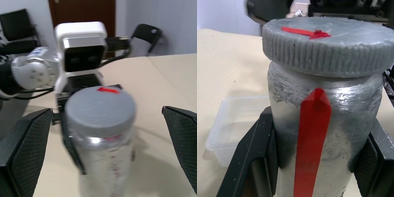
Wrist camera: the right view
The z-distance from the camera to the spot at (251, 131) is 6.9 cm.
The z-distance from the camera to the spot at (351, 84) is 5.4 cm.
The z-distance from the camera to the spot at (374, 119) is 6.2 cm.
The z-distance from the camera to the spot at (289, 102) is 5.9 cm.
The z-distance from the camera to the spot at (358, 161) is 7.2 cm.
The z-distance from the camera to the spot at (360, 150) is 6.6 cm.
